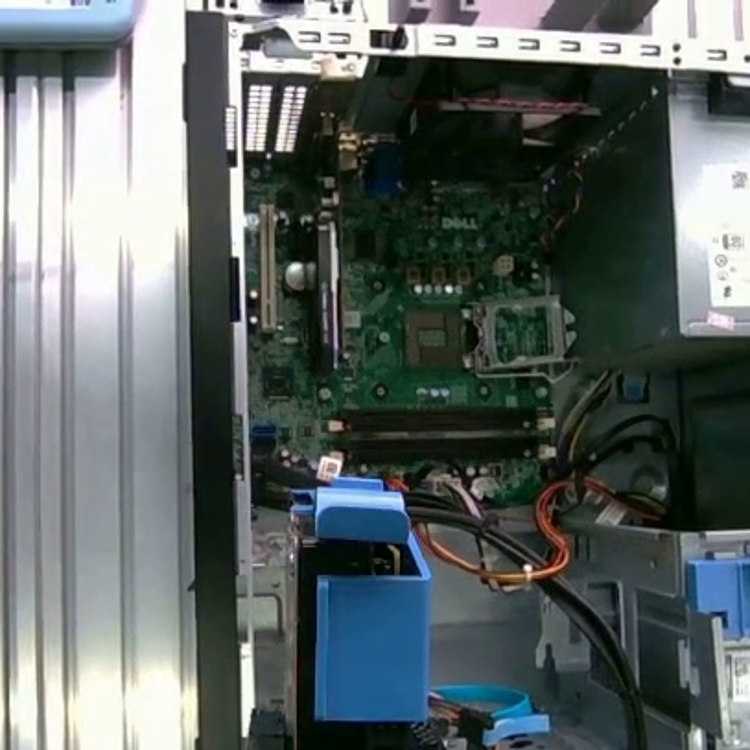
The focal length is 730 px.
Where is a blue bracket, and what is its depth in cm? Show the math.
Location: (371, 616)
Opposite edges: (317, 605), (429, 595)
Apparent span = √((429 - 317)² + (605 - 595)²) = 112 px
Physical span ≈ 2.0 cm
Depth = focal length × physical span / apparent span = 730 × 2.0 / 112 = 13.0 cm
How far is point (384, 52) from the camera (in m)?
0.360
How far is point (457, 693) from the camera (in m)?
0.411
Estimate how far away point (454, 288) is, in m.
0.519
